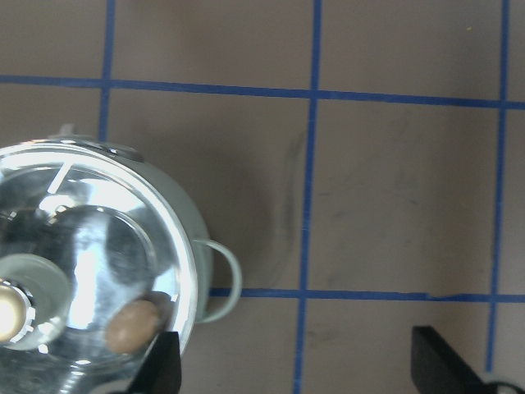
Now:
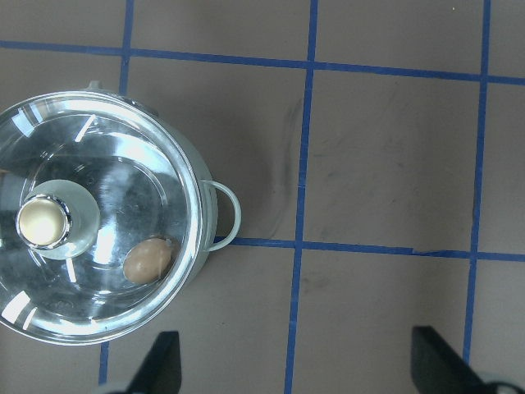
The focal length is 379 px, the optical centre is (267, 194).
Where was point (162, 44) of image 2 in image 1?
[146, 73]
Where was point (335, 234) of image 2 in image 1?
[343, 281]
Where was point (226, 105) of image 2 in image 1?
[220, 140]
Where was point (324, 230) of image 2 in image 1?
[332, 277]
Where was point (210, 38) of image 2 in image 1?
[201, 66]
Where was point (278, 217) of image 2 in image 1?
[280, 264]
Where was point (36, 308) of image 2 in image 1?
out of view
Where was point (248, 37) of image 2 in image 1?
[243, 64]
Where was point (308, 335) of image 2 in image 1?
out of view
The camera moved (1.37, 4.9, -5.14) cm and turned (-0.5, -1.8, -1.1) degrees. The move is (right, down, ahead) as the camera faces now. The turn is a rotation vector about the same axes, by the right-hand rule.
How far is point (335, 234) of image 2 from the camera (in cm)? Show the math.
In image 1: (343, 281)
Lens distortion: small
Corrected for the turn = (343, 281) rotated by (0.5, 1.8, 1.1) degrees = (354, 280)
Parallax in y = 280 - 234 = 46 px
Pixels from centre = 280 - 194 = 86 px
Depth = (focal length · move down - pixels from centre · move ahead) / parallax = (379 · 4.9 - 86 · (-5.14)) / 46 = (1857.1 - (-442.04)) / 46 = 2299.14 / 46 = 50.0 cm
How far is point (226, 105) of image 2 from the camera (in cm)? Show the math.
In image 1: (220, 140)
Lens distortion: small
Corrected for the turn = (220, 140) rotated by (0.5, 1.8, 1.1) degrees = (233, 136)
Parallax in y = 136 - 105 = 31 px
Pixels from centre = 136 - 194 = -58 px
Depth = (focal length · move down - pixels from centre · move ahead) / parallax = (379 · 4.9 - (-58) · (-5.14)) / 31 = (1857.1 - 298.12) / 31 = 1558.98 / 31 = 50.3 cm
